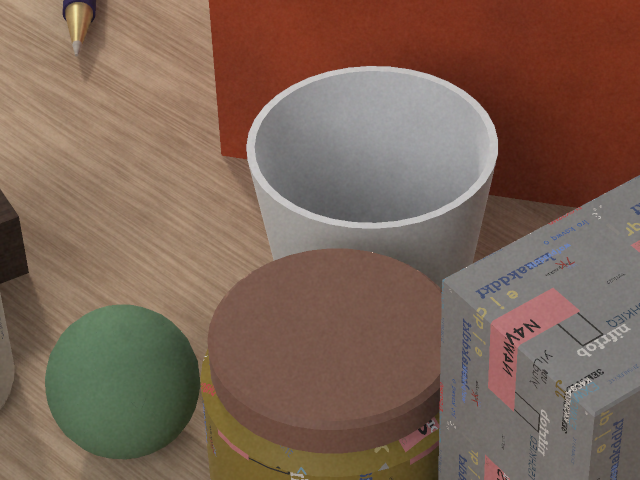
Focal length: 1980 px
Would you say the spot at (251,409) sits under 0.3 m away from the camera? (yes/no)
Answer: no
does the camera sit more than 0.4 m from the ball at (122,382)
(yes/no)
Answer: yes
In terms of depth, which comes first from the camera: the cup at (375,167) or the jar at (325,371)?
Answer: the jar
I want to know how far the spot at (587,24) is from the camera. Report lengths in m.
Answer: 0.769 m
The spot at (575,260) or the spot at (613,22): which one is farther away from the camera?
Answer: the spot at (613,22)
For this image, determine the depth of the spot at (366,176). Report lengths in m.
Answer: 0.775 m
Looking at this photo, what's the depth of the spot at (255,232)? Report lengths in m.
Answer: 0.828 m
